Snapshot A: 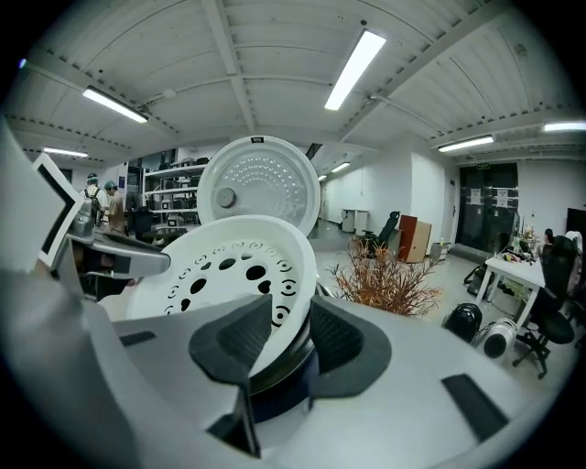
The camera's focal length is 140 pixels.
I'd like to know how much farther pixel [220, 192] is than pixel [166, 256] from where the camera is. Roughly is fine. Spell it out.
fourteen centimetres
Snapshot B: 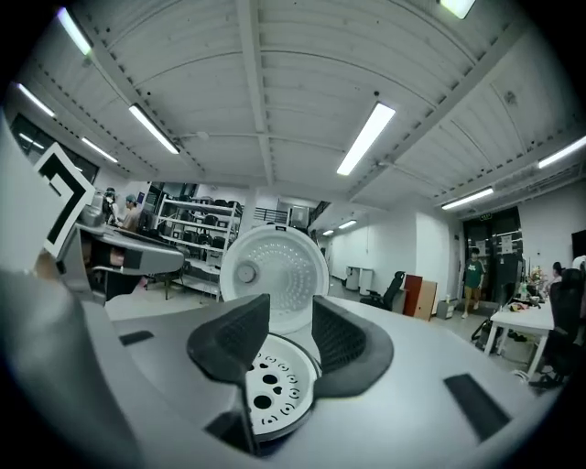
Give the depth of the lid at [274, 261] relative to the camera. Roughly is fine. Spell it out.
thirty-four centimetres
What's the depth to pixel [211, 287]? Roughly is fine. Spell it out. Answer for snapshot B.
two hundred forty-four centimetres
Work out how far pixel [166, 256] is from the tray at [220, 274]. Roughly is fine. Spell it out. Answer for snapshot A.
seven centimetres
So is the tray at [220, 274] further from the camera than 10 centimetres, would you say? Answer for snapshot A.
yes
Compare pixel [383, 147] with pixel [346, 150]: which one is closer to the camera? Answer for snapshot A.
pixel [383, 147]
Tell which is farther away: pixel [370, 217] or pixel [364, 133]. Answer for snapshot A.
pixel [370, 217]
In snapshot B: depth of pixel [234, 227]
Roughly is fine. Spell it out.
two hundred ninety-five centimetres
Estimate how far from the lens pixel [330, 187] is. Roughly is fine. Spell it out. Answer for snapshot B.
three hundred twenty centimetres
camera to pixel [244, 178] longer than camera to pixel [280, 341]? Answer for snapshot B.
yes
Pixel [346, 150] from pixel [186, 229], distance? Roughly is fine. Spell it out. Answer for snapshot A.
four hundred forty-five centimetres
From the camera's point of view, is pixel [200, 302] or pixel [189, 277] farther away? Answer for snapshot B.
pixel [189, 277]
